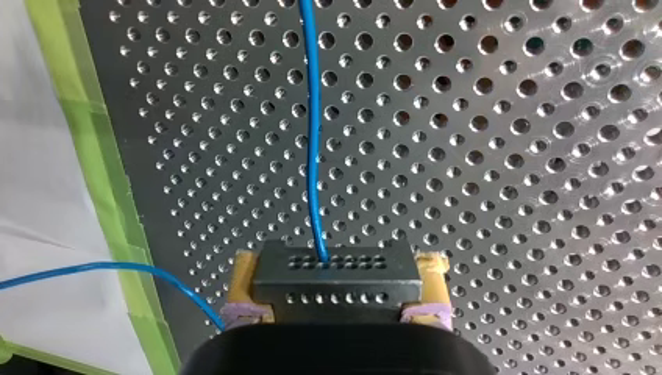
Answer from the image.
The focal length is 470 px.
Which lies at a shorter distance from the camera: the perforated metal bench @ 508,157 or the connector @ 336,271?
It looks like the connector is nearer.
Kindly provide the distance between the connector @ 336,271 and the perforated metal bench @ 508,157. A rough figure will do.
About 168 millimetres.
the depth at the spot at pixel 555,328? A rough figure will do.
About 309 millimetres from the camera.
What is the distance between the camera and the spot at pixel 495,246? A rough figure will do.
Somewhere near 287 millimetres.
